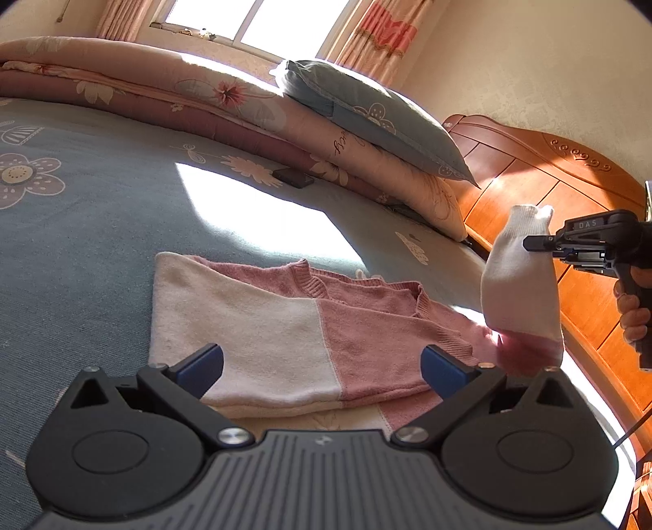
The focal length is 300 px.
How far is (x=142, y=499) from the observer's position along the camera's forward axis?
3.5 cm

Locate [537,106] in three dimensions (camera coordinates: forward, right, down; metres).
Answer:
(1.056, 1.077, -0.845)

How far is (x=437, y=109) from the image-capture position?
1.734m

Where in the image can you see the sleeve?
(520, 285)

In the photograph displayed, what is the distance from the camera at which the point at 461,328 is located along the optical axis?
1.393ft

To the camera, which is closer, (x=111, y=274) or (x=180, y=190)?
(x=111, y=274)

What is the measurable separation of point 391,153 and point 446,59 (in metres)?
1.669

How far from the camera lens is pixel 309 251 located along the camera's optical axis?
0.414 m

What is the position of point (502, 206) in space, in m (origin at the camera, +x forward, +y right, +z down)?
(1.041, 0.720, -0.272)

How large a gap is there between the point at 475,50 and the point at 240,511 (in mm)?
2379

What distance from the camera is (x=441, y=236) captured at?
0.990 m

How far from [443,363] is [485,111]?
5.932ft

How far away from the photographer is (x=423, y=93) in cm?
189.7

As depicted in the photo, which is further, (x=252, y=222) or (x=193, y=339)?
(x=252, y=222)

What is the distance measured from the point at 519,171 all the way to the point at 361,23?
167.1cm

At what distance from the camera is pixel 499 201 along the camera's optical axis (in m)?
1.061

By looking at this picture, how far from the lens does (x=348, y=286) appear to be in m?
0.379

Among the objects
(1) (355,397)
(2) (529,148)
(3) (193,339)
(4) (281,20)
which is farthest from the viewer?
(4) (281,20)
